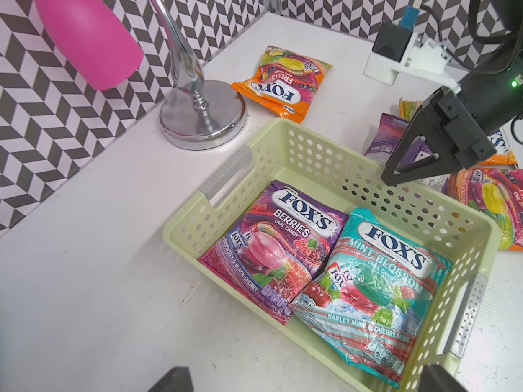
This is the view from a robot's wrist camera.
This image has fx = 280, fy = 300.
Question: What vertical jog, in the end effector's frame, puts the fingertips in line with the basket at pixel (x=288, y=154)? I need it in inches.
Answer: 1.3 down

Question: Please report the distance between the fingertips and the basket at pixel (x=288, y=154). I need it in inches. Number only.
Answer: 13.7

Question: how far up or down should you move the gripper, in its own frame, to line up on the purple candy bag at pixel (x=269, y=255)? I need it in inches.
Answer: 4.4 down

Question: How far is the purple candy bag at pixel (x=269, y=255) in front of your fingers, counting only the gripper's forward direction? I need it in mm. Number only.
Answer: 216

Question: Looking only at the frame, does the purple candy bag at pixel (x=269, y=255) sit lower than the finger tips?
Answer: no

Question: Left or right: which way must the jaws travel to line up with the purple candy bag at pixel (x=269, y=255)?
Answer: left

